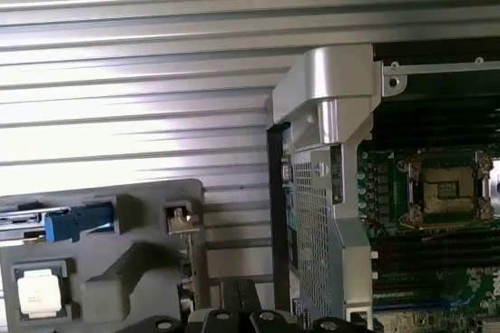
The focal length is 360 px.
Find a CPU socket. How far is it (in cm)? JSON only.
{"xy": [448, 194], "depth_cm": 36.0}
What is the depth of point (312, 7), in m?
0.369
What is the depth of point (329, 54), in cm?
20.7
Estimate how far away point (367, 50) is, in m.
0.205
